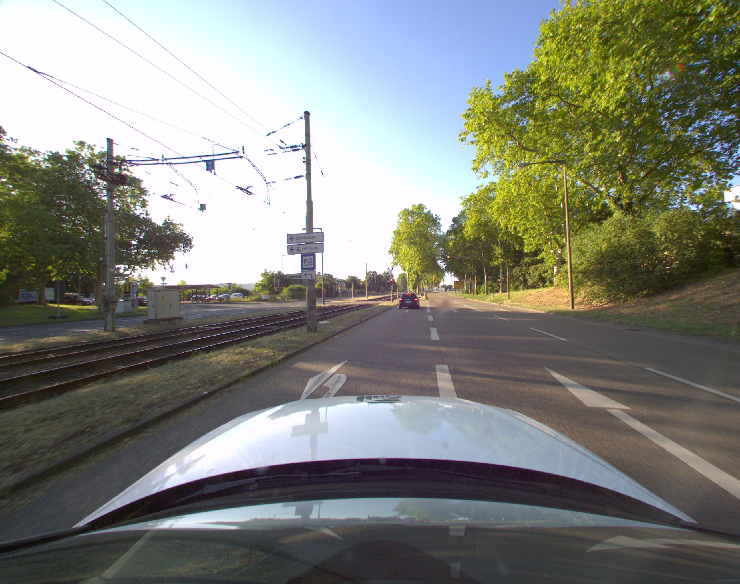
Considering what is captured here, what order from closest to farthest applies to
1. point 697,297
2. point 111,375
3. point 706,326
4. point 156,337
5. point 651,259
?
point 111,375, point 706,326, point 156,337, point 697,297, point 651,259

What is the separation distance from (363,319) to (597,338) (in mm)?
9563

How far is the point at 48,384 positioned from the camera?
5253 mm

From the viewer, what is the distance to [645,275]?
15.0 meters

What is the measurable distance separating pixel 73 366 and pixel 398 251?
7312 cm

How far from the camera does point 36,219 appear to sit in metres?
24.1

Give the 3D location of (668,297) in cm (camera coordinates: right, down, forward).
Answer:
(1505, 37, 1422)

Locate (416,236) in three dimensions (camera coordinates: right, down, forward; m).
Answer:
(8.42, -10.74, 55.69)

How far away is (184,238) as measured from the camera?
3975cm

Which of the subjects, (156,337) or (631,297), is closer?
(156,337)

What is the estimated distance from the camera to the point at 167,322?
13.8 meters

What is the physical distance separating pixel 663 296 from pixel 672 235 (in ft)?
10.6

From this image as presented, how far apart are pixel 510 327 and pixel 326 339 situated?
7508mm

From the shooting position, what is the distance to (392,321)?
14339mm

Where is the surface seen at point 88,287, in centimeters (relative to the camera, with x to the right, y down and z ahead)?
(-6288, -61, 6067)

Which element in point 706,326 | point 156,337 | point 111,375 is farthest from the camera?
point 156,337

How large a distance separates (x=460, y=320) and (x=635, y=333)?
21.7ft

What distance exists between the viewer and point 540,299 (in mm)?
26761

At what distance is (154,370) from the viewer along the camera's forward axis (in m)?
5.26

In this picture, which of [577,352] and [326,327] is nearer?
[577,352]

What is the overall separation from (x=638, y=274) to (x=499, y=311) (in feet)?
25.3

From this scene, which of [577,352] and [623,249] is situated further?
[623,249]

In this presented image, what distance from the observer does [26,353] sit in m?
8.19
